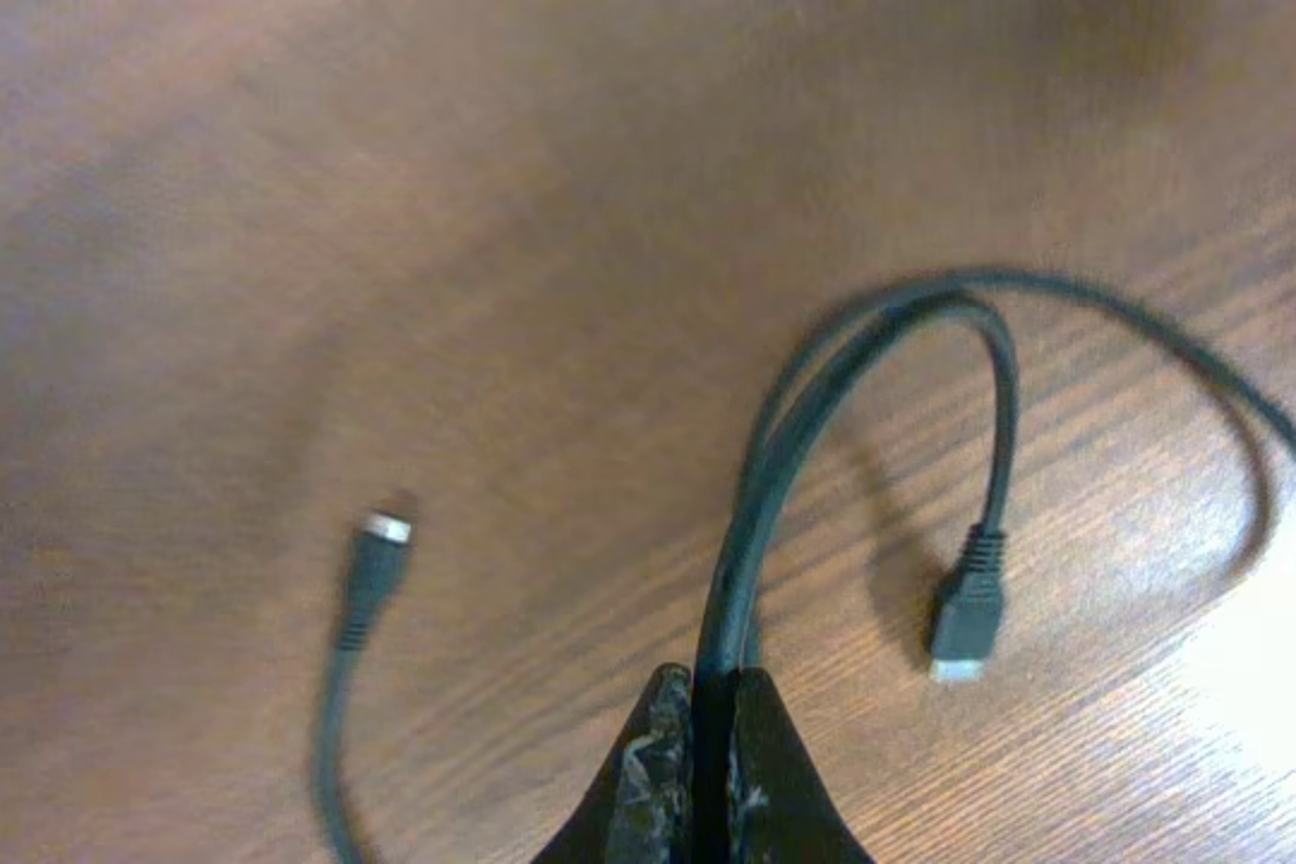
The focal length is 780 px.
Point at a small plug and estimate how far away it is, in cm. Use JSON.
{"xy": [968, 622], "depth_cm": 24.3}
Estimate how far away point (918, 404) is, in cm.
25.4
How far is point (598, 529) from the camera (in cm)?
25.6
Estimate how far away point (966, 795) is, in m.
0.239
